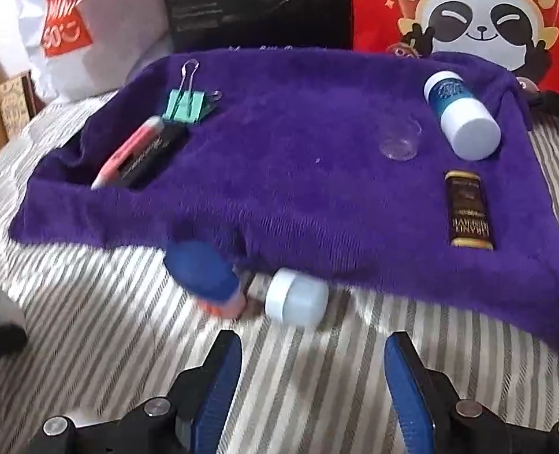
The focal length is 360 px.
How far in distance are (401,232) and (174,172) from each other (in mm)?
157

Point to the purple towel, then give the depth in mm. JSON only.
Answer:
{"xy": [306, 179], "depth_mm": 217}

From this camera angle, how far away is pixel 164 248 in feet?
0.63

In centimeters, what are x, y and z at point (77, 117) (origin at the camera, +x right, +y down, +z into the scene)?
(-24.9, -13.6, 37.1)

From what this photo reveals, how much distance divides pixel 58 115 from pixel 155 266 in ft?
1.14

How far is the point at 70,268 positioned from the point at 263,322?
0.14 metres

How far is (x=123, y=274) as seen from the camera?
0.632 ft

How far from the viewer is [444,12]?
23.9 centimetres

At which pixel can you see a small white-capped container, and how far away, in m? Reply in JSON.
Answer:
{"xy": [297, 298], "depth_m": 0.144}

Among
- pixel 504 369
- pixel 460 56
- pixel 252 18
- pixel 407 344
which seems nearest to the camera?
pixel 407 344

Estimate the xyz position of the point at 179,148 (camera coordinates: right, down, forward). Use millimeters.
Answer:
(-77, -60, 261)

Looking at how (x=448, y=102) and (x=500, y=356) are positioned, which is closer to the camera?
(x=500, y=356)

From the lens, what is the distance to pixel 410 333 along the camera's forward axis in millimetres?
146

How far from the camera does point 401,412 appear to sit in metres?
0.09

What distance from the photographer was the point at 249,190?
21.7cm

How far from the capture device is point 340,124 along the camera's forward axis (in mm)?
255

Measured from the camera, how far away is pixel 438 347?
138 mm

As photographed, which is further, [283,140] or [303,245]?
[283,140]
